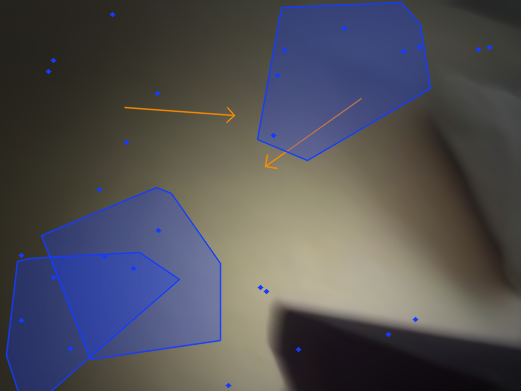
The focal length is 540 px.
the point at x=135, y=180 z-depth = 10.1 in.
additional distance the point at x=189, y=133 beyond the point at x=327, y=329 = 7.6 in.
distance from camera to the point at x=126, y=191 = 9.9 in.
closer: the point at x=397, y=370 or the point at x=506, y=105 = The point at x=397, y=370.
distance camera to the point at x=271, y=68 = 13.4 in.
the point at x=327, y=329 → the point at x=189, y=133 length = 8.2 in.
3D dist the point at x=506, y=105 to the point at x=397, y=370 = 12.6 in.
